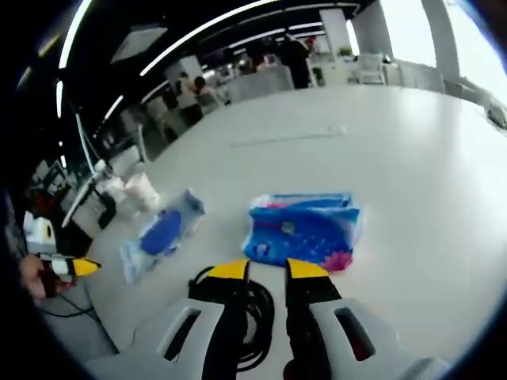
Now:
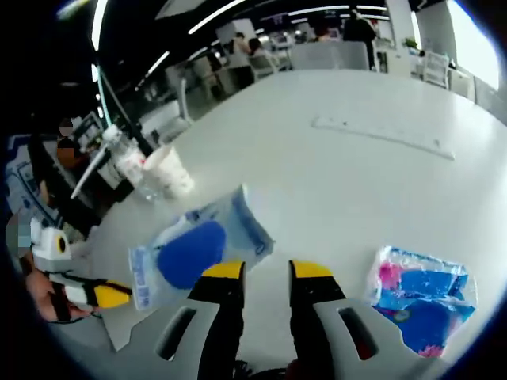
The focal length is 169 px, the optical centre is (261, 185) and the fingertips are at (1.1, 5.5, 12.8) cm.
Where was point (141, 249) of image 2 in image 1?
[129, 243]
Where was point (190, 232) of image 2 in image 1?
[160, 221]
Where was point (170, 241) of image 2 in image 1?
[148, 231]
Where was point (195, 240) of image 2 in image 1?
[164, 223]
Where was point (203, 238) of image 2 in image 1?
[169, 221]
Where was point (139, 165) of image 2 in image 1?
[122, 187]
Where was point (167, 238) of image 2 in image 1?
[146, 230]
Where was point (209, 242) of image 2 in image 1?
[172, 221]
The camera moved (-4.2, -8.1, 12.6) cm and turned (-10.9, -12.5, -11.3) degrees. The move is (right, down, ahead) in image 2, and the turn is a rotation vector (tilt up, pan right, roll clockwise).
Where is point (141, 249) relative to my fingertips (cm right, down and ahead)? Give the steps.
In image 1: (129, 243)
Lens distortion: too large to triangulate
Depth ≈ 19.2 cm
Right of the camera ≈ -17.9 cm
Down from the camera ≈ 9.6 cm
Offset = (right, down, depth) − fingertips = (-17.9, 9.6, 19.2) − (1.1, 5.5, 12.8) = (-19.0, 4.1, 6.4) cm
Between the fingers? no
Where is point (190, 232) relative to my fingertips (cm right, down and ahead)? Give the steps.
In image 1: (160, 221)
Lens distortion: significant, but it mostly cancels in the depth
Corrected for the turn = (160, 221) rotated by (10.9, 12.5, 11.3) degrees = (204, 172)
Parallax in y = 172 − 232 = -60 px
Pixels from centre = 172 − 185 = -13 px
Depth = (focal length × move down − pixels from centre × move ahead) / parallax = (169 × (-8.1) − (-13) × 12.6) / (-60) = (-1368.9 − (-163.8)) / (-60) = -1205.1 / (-60) = 20.1 cm
Right of the camera ≈ -9.3 cm
Down from the camera ≈ 6.1 cm
Offset = (right, down, depth) − fingertips = (-9.3, 6.1, 20.1) − (1.1, 5.5, 12.8) = (-10.4, 0.6, 7.3) cm
Between the fingers? no
